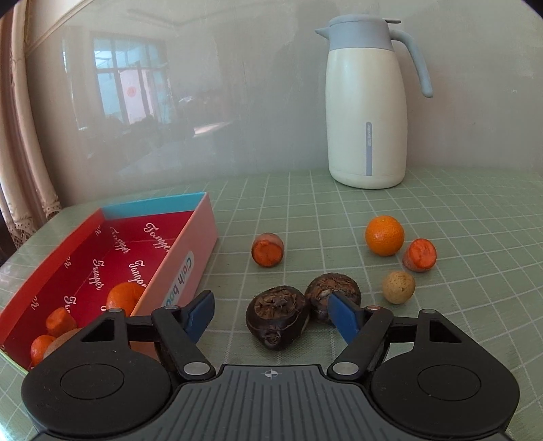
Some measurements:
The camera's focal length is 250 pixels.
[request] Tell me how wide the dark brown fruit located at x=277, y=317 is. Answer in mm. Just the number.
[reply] 43
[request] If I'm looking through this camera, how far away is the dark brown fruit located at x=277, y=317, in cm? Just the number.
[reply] 15.7
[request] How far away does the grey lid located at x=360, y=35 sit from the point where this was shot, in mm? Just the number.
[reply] 247
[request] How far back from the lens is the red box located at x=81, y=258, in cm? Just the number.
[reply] 24.7
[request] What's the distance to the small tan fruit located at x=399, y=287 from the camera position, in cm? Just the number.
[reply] 16.5
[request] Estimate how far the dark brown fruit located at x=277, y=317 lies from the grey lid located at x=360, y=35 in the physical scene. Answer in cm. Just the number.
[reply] 35.3
